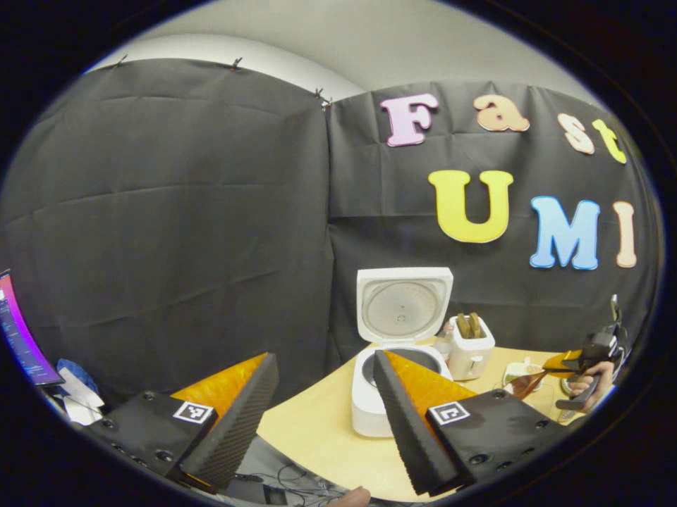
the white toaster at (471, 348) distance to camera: 21.1 in
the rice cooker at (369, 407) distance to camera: 14.0 in
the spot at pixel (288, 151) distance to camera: 37.7 in
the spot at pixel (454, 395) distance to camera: 2.9 in
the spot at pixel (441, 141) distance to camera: 31.8 in
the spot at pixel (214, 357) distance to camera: 27.4 in
